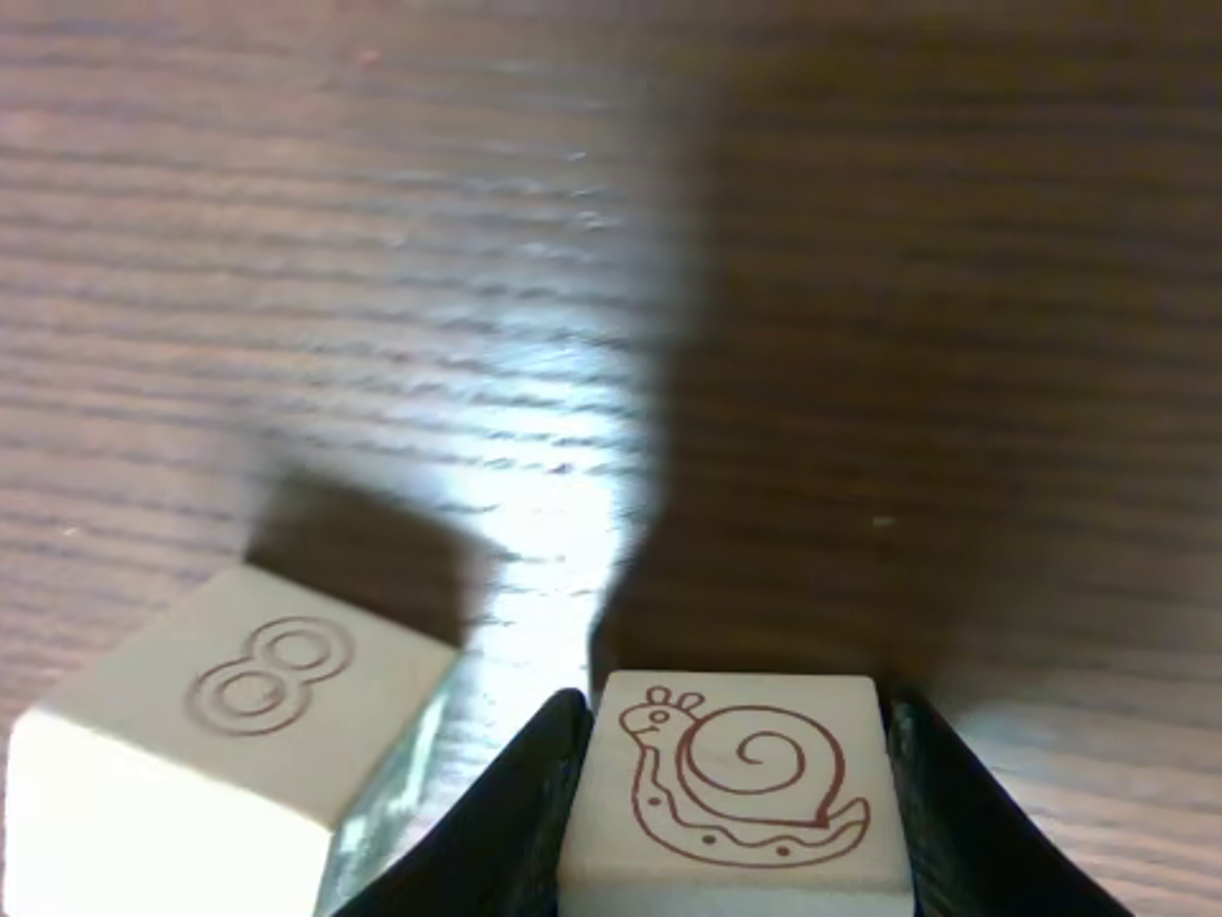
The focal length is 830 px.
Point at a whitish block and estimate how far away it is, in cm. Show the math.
Position in the image: (737, 824)
Edge pixels: (576, 794), (894, 794)
Span in the image = 894 - 576 = 318 px
True span ≈ 3.0 cm
Depth = focal length · true span / span in the image = 830 · 3.0 / 318 = 7.8 cm
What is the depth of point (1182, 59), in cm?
6.9
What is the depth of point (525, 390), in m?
0.088
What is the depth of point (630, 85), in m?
0.075
